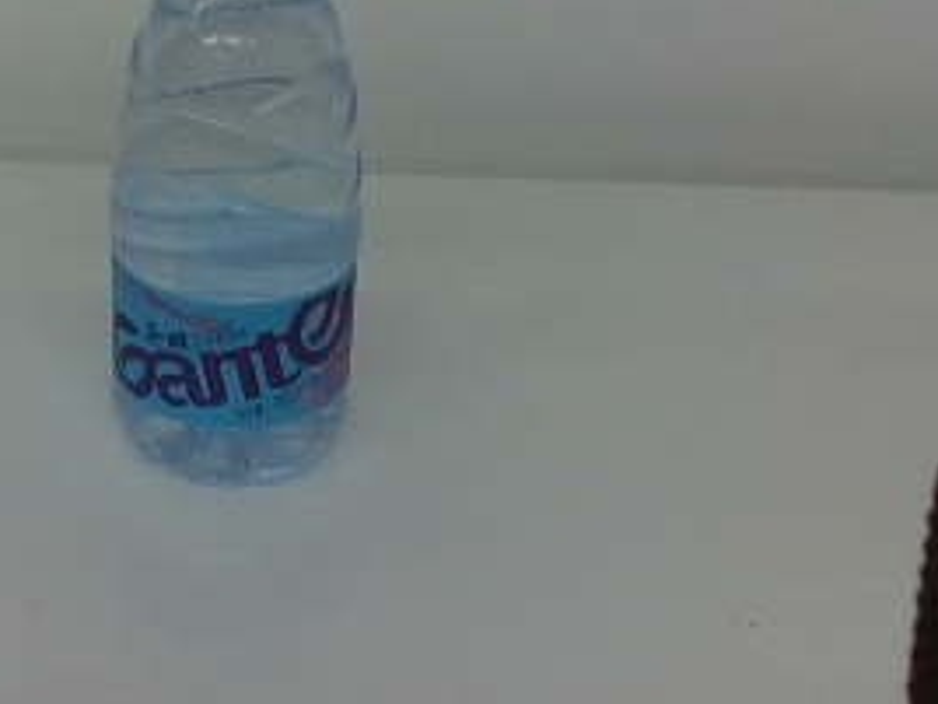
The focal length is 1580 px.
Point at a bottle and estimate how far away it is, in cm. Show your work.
Location: (239, 127)
Endpoints: (117, 162), (358, 162)
Span in the image = 358 - 117 = 241 px
Physical span: about 6.2 cm
Depth = focal length * physical span / span in the image = 1580 * 6.2 / 241 = 40.6 cm
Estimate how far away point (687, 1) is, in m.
0.644
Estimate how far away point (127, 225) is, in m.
0.404
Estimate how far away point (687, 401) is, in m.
0.495
